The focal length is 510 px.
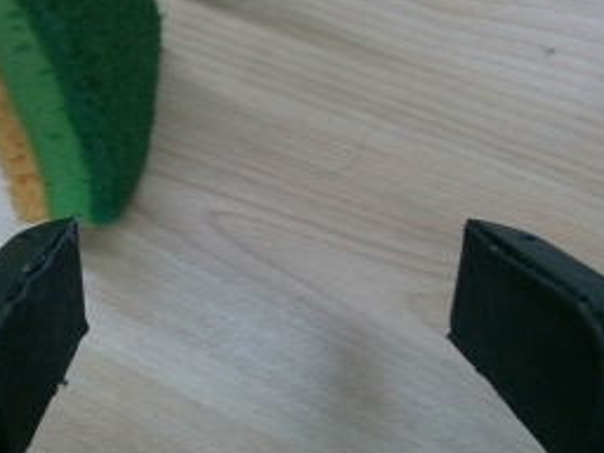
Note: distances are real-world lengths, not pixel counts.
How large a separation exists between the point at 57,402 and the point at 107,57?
0.272 feet

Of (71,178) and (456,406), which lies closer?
(71,178)

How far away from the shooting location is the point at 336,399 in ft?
0.43

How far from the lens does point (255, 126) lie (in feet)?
0.52

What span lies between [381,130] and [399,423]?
0.281 feet

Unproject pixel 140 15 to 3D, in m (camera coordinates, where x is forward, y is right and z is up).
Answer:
(0.120, -0.040, 0.052)

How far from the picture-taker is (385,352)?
138mm

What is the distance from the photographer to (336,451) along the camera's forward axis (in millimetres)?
126

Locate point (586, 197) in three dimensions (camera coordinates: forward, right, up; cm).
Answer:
(16.8, 8.4, 0.9)

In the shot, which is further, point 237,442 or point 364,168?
point 364,168

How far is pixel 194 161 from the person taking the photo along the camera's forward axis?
0.15 meters

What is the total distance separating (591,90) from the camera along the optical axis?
186mm

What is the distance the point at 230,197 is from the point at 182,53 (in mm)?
56

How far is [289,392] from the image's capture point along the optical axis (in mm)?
130

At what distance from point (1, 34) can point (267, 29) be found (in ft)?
0.36

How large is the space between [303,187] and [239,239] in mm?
25

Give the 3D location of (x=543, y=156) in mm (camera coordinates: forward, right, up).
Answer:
(171, 74, 22)

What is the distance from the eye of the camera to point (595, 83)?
18.7 centimetres

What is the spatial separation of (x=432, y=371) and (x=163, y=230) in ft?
0.26

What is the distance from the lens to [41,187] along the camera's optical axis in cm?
11.5

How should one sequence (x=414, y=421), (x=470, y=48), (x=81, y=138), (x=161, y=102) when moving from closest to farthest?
1. (x=81, y=138)
2. (x=414, y=421)
3. (x=161, y=102)
4. (x=470, y=48)

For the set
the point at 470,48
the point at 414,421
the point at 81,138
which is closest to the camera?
the point at 81,138

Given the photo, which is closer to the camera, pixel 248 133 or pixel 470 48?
pixel 248 133
